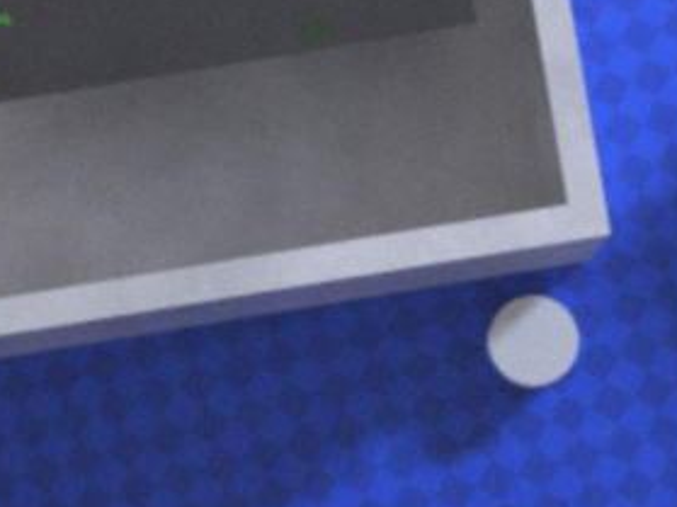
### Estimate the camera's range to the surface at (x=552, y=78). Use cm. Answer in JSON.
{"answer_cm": 73.3}

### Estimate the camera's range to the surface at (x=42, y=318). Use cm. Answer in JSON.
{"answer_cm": 72.7}

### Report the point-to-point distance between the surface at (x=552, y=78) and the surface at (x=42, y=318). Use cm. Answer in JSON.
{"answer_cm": 18.2}

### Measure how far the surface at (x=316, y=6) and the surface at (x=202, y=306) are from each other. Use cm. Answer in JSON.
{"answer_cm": 10.7}

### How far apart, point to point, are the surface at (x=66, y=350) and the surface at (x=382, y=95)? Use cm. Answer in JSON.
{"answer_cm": 14.4}

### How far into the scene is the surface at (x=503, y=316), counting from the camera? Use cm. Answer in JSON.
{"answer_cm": 78.3}

